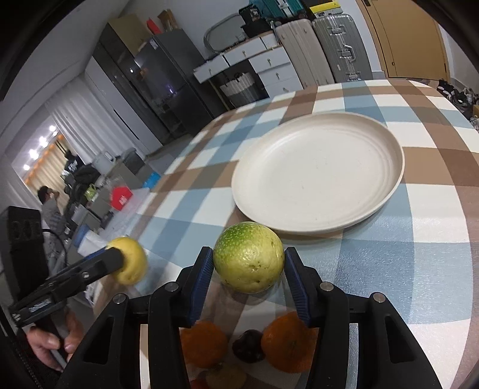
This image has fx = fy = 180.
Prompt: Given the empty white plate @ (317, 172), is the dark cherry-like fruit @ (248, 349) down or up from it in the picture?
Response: down

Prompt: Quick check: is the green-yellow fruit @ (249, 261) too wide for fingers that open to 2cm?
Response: yes

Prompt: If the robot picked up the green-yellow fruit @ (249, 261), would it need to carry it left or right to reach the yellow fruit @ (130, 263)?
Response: left

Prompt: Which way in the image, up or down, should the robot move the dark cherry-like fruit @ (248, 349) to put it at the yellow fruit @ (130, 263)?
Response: up

